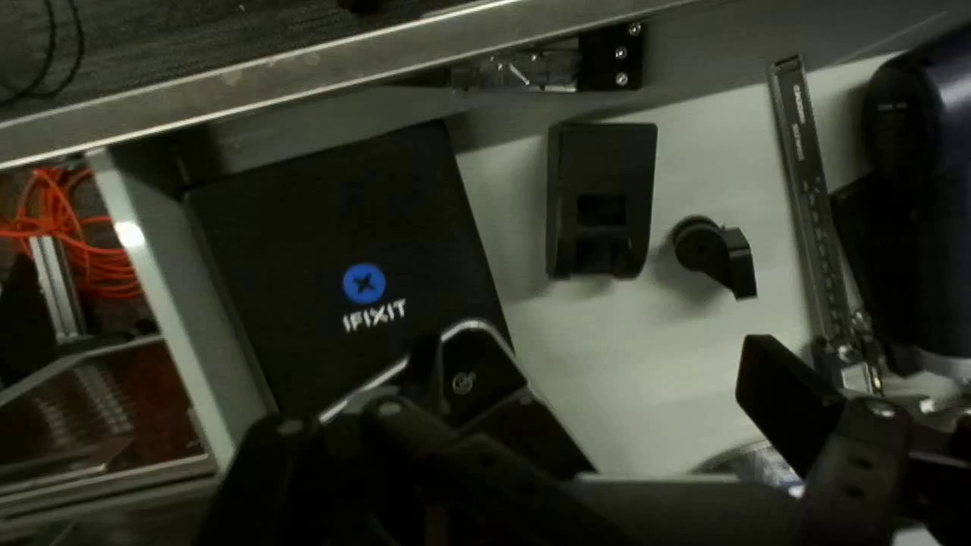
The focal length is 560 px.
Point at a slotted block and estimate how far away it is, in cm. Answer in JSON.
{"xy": [602, 181], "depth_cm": 25.9}
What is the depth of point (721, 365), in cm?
33.7
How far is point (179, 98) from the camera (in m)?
0.222
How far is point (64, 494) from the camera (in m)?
0.490
